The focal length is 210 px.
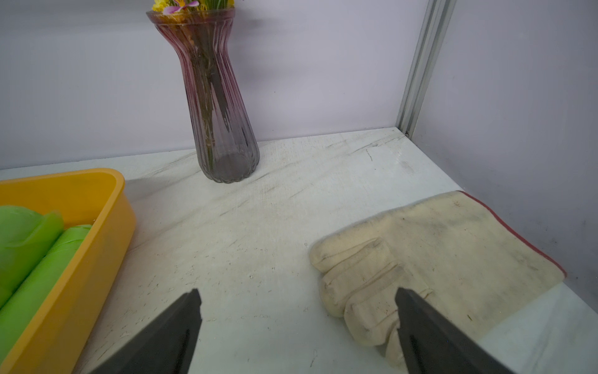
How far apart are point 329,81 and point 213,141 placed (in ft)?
0.880

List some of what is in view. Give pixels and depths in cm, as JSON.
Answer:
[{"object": "cream work glove", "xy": [436, 259], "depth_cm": 23.8}]

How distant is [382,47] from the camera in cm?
41.8

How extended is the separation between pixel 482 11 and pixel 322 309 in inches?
18.40

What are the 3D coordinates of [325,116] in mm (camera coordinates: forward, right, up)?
(480, 70, 142)

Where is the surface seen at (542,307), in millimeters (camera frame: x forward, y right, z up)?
(215, 255, -120)

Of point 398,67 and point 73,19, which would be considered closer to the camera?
point 73,19

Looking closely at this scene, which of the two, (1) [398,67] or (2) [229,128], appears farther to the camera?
(1) [398,67]

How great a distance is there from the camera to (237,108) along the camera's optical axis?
31.6cm

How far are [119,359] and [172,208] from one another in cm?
28.6

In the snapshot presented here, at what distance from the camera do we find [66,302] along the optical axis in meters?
0.159

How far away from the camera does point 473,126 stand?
361mm

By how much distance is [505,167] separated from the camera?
0.317 m

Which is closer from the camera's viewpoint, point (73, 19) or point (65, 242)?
point (65, 242)

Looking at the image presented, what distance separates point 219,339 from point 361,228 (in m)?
0.188

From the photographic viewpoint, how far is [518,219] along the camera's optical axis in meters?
0.303

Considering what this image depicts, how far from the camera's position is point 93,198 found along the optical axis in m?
0.277

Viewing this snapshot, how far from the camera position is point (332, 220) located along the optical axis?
0.299m
